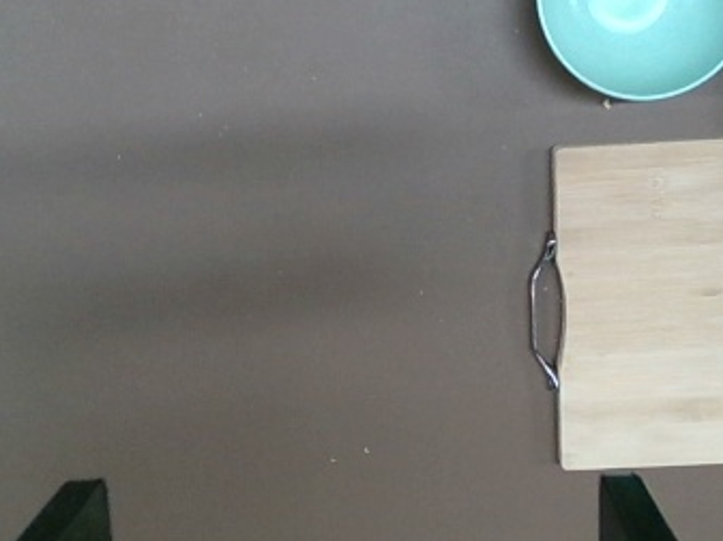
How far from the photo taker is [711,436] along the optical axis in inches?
23.54

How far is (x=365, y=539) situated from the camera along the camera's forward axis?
64.9 centimetres

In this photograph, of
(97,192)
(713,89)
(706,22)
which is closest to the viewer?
(706,22)

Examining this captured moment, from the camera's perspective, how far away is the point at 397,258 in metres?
0.585

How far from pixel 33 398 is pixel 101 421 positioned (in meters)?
0.053

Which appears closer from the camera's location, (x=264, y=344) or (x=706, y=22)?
(x=706, y=22)

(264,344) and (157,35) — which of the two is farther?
(264,344)

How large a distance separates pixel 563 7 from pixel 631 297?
0.675ft

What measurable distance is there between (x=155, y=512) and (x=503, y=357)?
28.7cm

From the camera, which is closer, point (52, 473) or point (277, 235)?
point (277, 235)

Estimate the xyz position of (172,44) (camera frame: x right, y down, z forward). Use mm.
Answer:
(-127, -153, 554)

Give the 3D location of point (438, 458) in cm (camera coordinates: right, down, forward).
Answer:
(5.8, 13.7, 62.6)

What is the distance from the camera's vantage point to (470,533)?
2.103 feet

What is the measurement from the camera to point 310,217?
0.581 meters

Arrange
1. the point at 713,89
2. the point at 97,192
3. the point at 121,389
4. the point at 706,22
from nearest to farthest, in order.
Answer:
the point at 706,22 < the point at 713,89 < the point at 97,192 < the point at 121,389

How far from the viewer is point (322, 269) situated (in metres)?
0.591

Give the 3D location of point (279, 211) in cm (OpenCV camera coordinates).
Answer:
(-5.6, -4.2, 58.2)

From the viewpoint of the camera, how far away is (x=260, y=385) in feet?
2.033

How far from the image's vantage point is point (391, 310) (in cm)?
59.6

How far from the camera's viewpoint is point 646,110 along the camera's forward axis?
1.789 feet

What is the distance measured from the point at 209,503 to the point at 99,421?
10.2 centimetres

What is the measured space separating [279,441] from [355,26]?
1.000ft

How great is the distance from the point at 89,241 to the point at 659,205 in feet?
1.307
